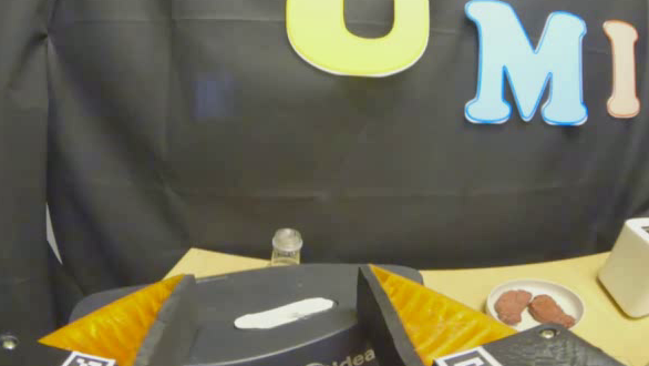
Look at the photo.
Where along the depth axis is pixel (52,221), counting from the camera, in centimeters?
75.5
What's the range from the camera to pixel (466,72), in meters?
0.698
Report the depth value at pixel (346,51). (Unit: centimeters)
66.6
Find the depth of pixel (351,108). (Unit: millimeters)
707
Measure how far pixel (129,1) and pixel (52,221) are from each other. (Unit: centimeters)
68.8
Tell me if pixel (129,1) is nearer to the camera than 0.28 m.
nope
